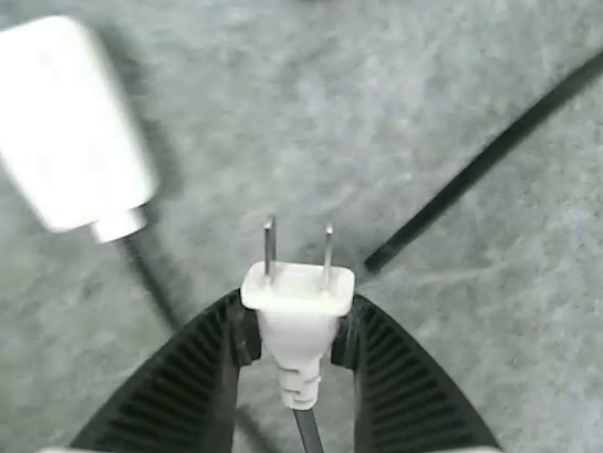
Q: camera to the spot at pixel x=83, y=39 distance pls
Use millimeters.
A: 130mm.
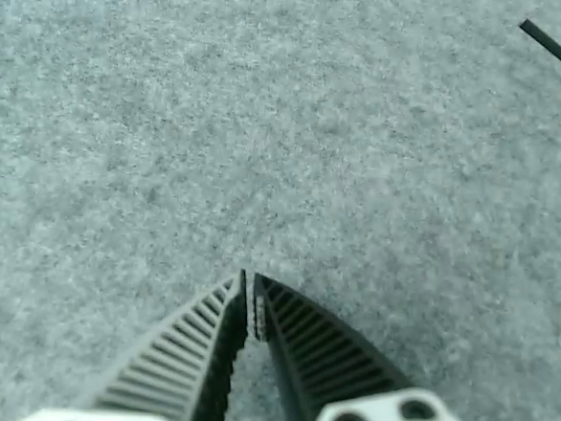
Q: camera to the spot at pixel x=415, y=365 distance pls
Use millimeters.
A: 144mm.
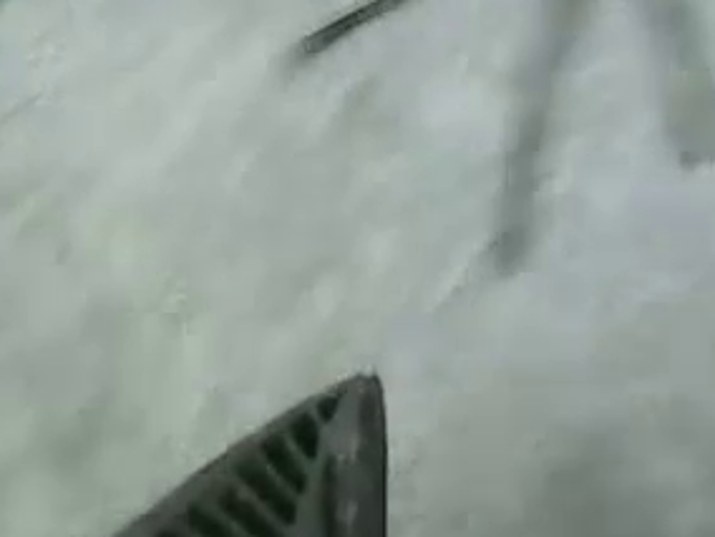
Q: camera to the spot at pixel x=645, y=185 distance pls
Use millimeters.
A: 276mm.
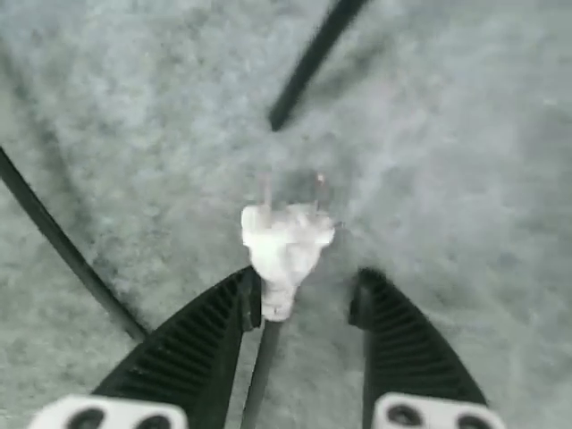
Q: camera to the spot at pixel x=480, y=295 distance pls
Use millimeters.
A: 128mm.
